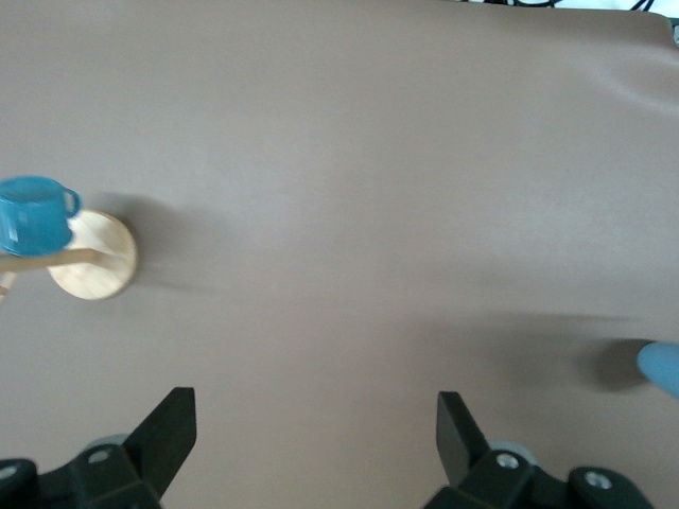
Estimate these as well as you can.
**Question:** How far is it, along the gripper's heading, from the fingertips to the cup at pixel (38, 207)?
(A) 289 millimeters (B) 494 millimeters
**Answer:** (A) 289 millimeters

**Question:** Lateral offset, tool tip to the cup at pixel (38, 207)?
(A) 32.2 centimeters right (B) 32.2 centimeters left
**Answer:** (B) 32.2 centimeters left

